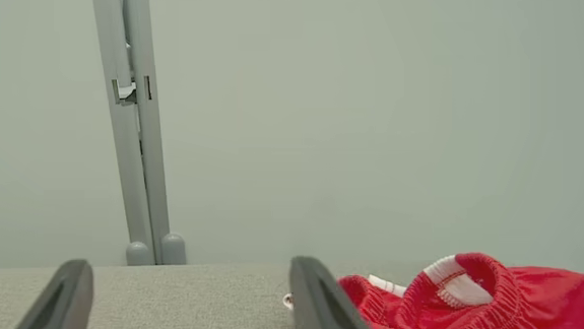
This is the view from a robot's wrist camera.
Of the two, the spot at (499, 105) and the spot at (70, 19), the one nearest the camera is the spot at (70, 19).
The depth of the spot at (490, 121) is 80.5 cm.
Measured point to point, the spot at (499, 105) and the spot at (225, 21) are 40.3 cm apart.
